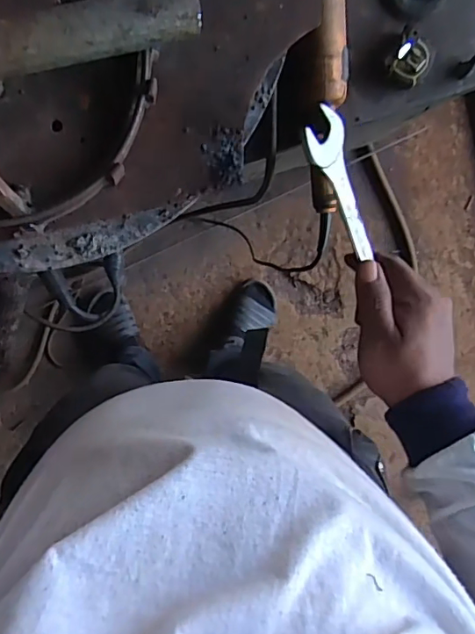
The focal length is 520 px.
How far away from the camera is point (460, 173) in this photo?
4.092 ft

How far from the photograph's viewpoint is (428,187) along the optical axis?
1.246 meters

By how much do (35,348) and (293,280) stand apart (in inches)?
24.36

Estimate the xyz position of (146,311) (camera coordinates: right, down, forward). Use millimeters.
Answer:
(-214, -13, 1210)

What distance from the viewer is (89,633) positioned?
0.579ft

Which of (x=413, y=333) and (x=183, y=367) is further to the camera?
(x=183, y=367)

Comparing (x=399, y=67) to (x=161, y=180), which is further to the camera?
(x=399, y=67)

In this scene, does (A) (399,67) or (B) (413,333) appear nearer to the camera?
(B) (413,333)

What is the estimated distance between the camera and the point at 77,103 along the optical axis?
0.364 metres

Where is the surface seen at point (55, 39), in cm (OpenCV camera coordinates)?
(-10.9, -16.6, 31.1)

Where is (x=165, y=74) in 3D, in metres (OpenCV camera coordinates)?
(-0.051, -0.171, 0.368)

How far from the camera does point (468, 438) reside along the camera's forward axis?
35.6 centimetres

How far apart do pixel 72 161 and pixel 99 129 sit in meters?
0.030

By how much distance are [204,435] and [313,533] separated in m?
0.072

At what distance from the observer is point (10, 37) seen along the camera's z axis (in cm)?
30.5

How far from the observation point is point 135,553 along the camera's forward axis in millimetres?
206

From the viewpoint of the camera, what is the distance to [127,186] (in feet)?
1.222

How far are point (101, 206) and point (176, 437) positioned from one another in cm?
19.3

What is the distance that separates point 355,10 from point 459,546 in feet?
2.116

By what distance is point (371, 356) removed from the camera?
383 millimetres

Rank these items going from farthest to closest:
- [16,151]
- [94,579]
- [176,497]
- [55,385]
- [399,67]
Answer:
[55,385], [399,67], [16,151], [176,497], [94,579]

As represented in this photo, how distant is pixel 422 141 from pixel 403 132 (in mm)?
54

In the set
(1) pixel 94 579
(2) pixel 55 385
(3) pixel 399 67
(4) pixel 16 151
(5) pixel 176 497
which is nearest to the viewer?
(1) pixel 94 579
